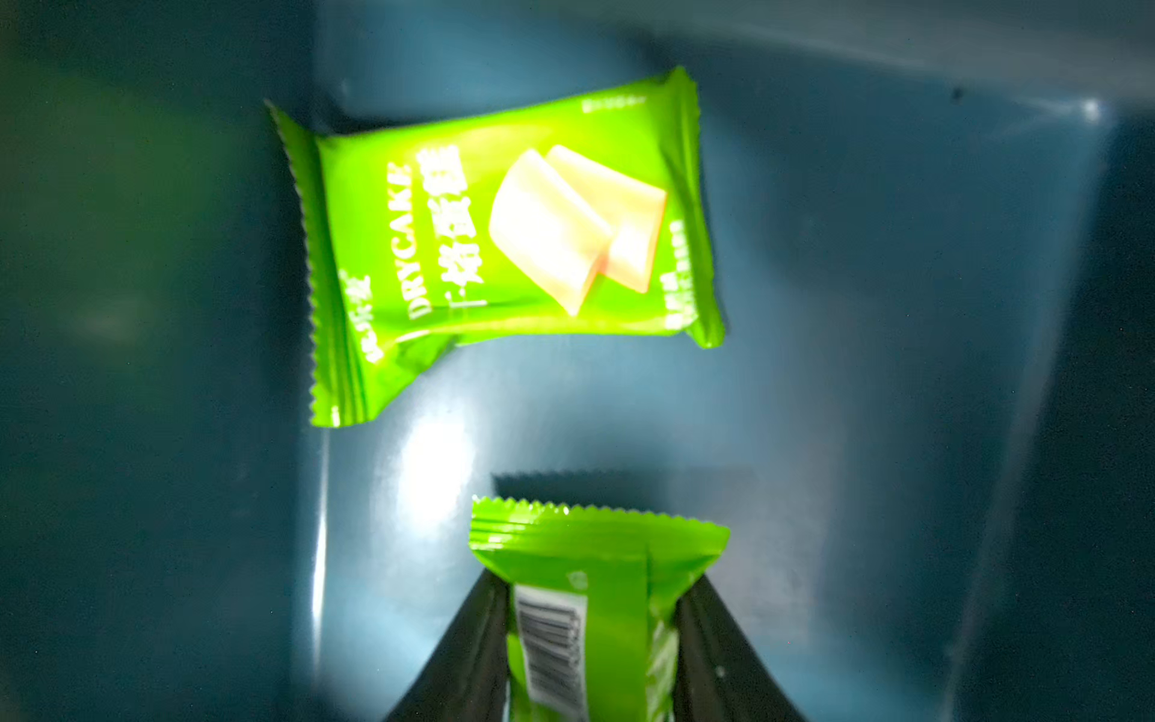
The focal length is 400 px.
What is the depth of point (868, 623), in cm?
10.2
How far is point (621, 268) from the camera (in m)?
0.077
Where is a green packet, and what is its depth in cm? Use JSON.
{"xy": [519, 221], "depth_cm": 7.5}
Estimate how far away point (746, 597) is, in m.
0.099
